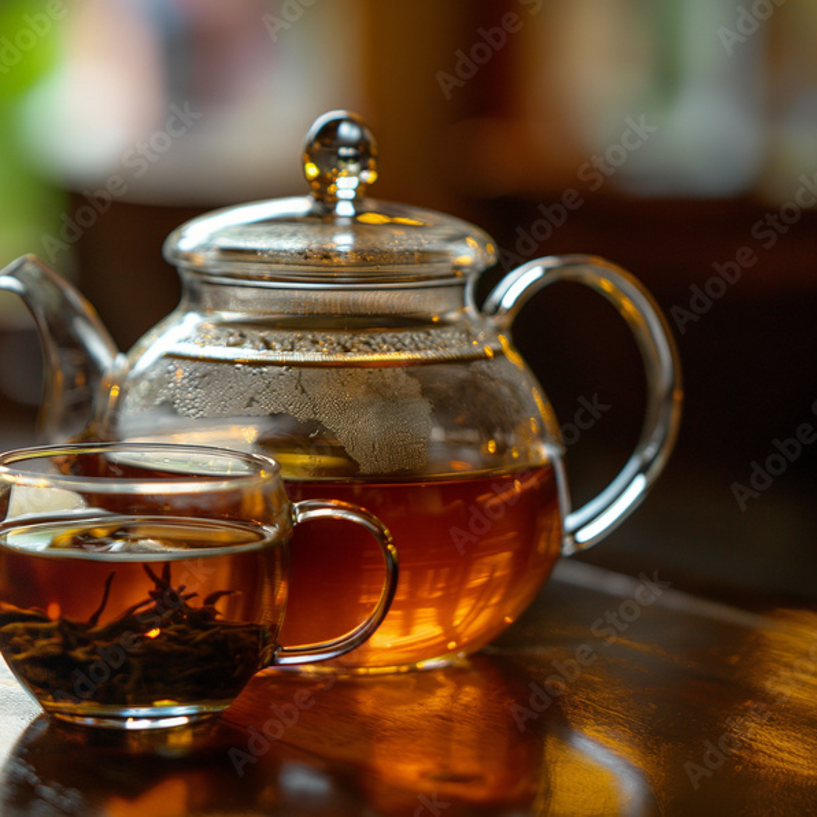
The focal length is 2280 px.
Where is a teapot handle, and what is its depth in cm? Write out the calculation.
Location: (653, 365)
Edges: (581, 255), (636, 505)
Span in pixels = sqrt((636 - 581)**2 + (505 - 255)**2) = 256 px
True span ~ 6.8 cm
Distance from the camera = focal length * true span / span in pixels = 2280 * 6.8 / 256 = 60.6 cm
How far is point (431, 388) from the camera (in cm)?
56.6
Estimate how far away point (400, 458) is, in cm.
55.4
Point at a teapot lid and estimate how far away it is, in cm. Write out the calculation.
Location: (331, 226)
Edges: (169, 237), (484, 232)
Span in pixels = sqrt((484 - 169)**2 + (237 - 232)**2) = 315 px
True span ~ 8.0 cm
Distance from the camera = focal length * true span / span in pixels = 2280 * 8.0 / 315 = 57.9 cm
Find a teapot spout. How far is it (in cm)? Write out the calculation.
Location: (65, 350)
Edges: (34, 255), (91, 432)
Span in pixels = sqrt((91 - 34)**2 + (432 - 255)**2) = 186 px
True span ~ 5.1 cm
Distance from the camera = focal length * true span / span in pixels = 2280 * 5.1 / 186 = 62.5 cm
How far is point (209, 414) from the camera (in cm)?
56.8
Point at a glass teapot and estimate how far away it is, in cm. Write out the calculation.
Location: (363, 396)
Edges: (18, 259), (610, 528)
Span in pixels = sqrt((610 - 18)**2 + (528 - 259)**2) = 650 px
True span ~ 16.3 cm
Distance from the camera = focal length * true span / span in pixels = 2280 * 16.3 / 650 = 57.2 cm
